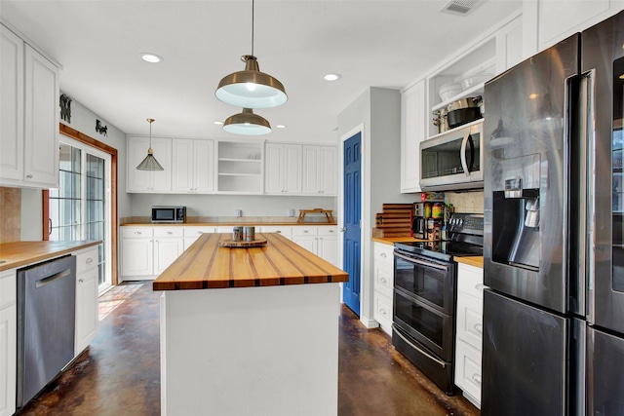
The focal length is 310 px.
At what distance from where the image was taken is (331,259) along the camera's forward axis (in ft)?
17.5

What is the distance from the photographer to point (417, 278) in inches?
90.6

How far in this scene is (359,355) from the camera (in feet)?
8.28

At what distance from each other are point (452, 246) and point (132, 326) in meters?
3.05

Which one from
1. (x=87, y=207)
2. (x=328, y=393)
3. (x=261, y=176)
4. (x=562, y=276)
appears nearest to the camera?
(x=562, y=276)

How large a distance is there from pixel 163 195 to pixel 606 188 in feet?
18.5

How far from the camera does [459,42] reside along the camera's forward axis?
7.32ft

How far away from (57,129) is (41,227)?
96 centimetres

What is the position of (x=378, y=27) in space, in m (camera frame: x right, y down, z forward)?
(0.43, -1.17, 2.04)

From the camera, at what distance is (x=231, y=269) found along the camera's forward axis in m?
1.44

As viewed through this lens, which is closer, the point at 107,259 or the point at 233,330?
the point at 233,330

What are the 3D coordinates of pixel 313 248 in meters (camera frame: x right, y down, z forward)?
(0.02, 0.68, 5.21)

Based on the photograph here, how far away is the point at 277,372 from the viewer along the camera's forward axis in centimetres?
137

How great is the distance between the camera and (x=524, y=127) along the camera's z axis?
1369 millimetres

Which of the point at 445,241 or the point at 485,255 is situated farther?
the point at 445,241

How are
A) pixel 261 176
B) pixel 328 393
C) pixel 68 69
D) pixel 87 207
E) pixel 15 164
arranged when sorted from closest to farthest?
1. pixel 328 393
2. pixel 15 164
3. pixel 68 69
4. pixel 87 207
5. pixel 261 176

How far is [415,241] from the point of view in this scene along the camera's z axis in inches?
107

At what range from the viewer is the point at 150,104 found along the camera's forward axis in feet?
11.7

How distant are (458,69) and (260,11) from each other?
1.71m

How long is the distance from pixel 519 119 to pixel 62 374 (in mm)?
3215

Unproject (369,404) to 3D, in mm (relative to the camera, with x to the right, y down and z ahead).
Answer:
(346, 1193, 1907)

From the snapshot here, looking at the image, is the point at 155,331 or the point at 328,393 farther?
the point at 155,331

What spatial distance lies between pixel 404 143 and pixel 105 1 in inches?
98.4
